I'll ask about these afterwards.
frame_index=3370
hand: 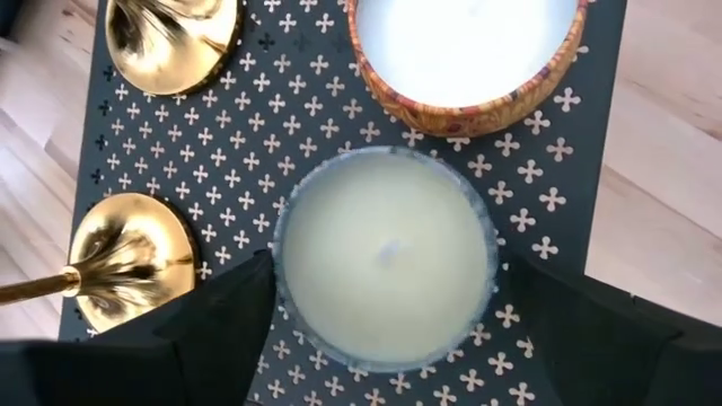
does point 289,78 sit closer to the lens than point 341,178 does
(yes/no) No.
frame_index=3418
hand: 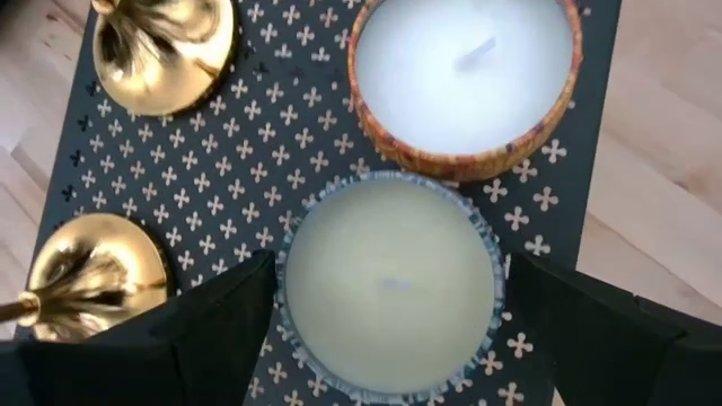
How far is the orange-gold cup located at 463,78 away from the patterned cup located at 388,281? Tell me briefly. Best guess: 2.2 in.
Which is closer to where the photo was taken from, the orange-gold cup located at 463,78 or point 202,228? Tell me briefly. The orange-gold cup located at 463,78, I think.
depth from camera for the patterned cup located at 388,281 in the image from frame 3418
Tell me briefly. Roughly 3.9 in.
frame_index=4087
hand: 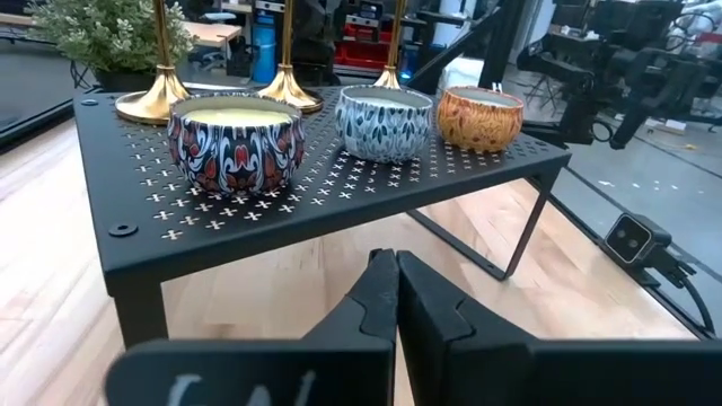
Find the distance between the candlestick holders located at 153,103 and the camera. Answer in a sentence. It's about 9.3 in away.
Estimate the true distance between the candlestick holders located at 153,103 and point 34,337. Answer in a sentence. That's roughly 6.9 in.
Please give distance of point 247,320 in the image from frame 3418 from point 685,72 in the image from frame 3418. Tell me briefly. Around 11.9 in.
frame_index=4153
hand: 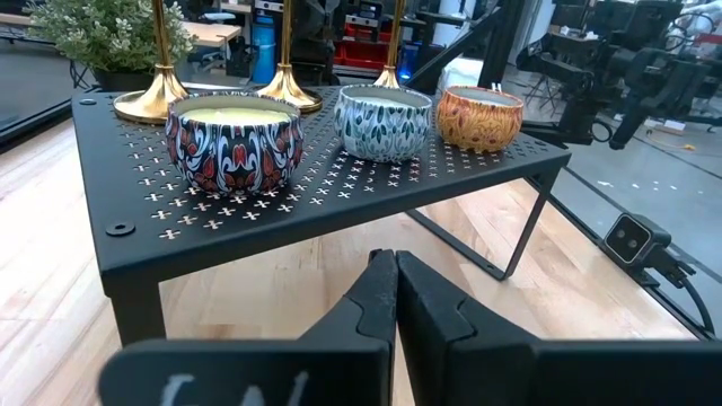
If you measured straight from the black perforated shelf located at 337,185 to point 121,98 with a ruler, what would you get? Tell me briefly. Best guess: 6.8 in.
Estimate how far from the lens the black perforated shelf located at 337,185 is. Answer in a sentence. It's 7.6 in away.
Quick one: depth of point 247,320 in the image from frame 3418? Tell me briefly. Looks like 3.3 in.
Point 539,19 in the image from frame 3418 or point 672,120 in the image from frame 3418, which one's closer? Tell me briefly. Closer: point 539,19 in the image from frame 3418
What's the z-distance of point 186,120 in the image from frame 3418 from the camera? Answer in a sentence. It's 6.0 in away.
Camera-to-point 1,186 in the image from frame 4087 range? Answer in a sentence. Point 1,186 in the image from frame 4087 sits about 15.1 in away.
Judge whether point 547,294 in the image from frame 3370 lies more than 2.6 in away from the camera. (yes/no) Yes.
